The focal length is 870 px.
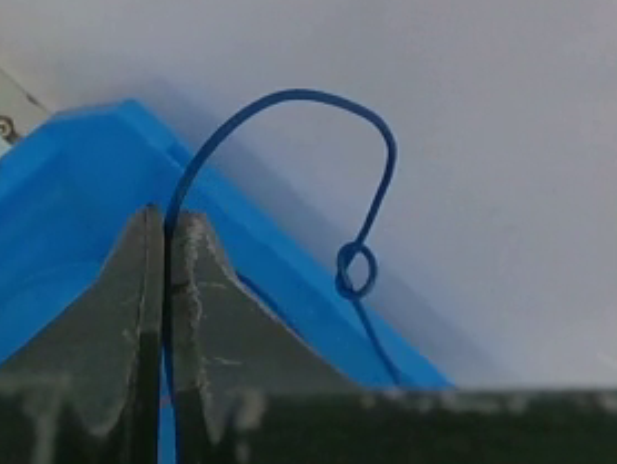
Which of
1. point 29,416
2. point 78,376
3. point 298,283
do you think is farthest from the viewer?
point 298,283

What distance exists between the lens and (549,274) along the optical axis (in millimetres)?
320

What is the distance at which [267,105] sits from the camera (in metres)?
0.340

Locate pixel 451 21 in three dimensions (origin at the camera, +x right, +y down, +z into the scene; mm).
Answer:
(42, -63, 263)

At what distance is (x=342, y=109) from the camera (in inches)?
12.52

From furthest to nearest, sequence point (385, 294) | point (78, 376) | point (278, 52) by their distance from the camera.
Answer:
1. point (385, 294)
2. point (278, 52)
3. point (78, 376)

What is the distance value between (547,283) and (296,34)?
0.124 meters

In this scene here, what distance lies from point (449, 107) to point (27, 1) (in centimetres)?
21.4

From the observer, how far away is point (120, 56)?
1.237 ft

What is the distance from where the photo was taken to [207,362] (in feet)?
0.278

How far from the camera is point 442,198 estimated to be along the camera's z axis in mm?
323

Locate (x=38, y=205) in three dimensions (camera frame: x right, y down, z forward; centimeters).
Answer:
(-12.7, -1.2, 39.9)

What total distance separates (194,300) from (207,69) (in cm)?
25.7

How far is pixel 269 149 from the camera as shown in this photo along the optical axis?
361mm

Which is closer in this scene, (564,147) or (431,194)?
(564,147)

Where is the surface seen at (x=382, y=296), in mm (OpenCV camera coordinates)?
(31, 27, 390)

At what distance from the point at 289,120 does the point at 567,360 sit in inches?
5.40

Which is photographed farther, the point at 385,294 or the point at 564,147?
the point at 385,294

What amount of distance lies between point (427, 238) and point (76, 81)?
7.46 inches

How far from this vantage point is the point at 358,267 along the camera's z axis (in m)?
0.382

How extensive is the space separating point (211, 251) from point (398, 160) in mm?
205

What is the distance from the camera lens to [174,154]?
0.342 metres
